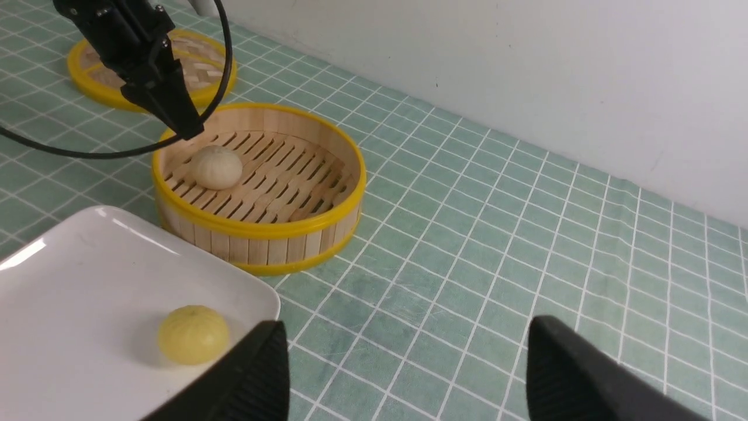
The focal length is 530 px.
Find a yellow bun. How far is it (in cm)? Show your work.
Location: (193, 331)
Edge pixels: (158, 335), (229, 335)
Apparent size = 229 - 158 = 71 px
Physical size ~ 5.6 cm
Distance from the camera = focal length * physical size / apparent size = 530 * 5.6 / 71 = 41.8 cm
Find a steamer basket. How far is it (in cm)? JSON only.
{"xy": [276, 223], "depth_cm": 51.3}
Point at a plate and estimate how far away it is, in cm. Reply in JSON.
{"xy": [97, 279], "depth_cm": 49.5}
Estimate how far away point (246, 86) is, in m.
0.808
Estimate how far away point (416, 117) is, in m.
0.840
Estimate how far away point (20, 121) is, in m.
0.648
